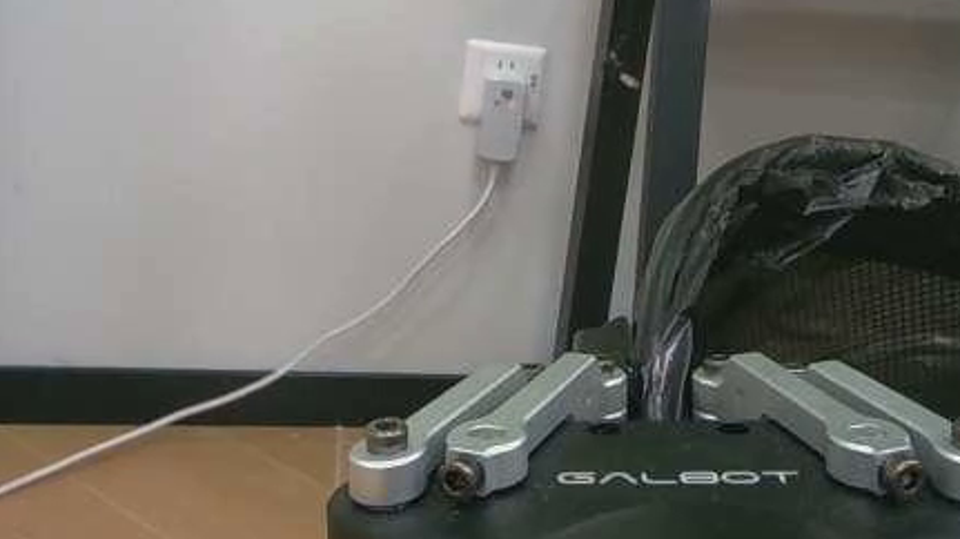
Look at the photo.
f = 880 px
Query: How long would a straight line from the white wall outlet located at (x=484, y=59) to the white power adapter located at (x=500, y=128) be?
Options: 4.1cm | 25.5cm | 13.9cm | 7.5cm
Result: 7.5cm
